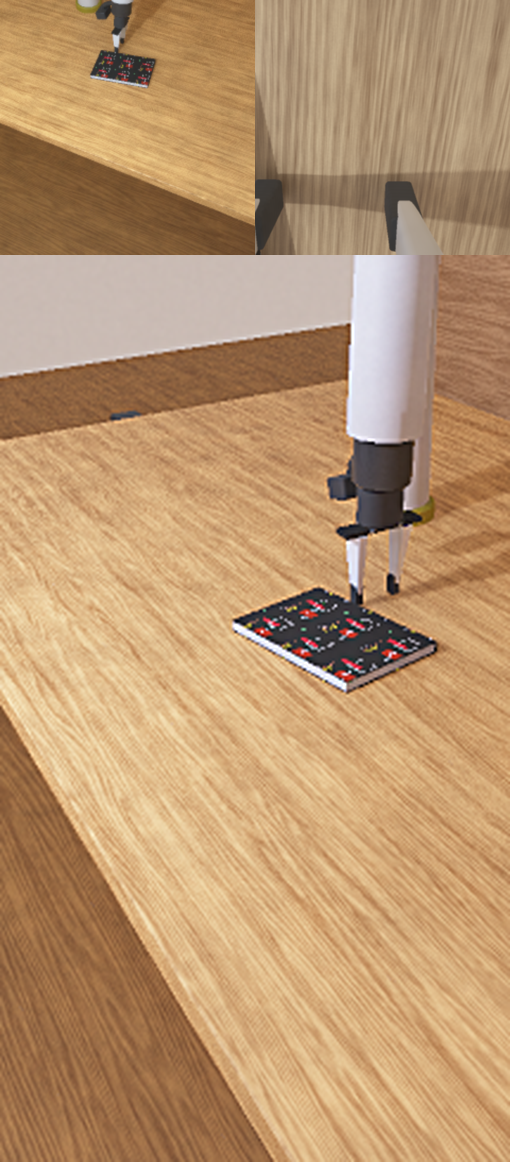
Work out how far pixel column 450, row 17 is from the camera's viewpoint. 93 millimeters.
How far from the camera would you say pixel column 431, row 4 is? 91 millimeters.
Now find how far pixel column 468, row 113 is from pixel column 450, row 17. 33 millimeters.
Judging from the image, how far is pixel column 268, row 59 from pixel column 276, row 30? 10 millimeters.
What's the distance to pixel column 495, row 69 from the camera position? 98 millimeters.
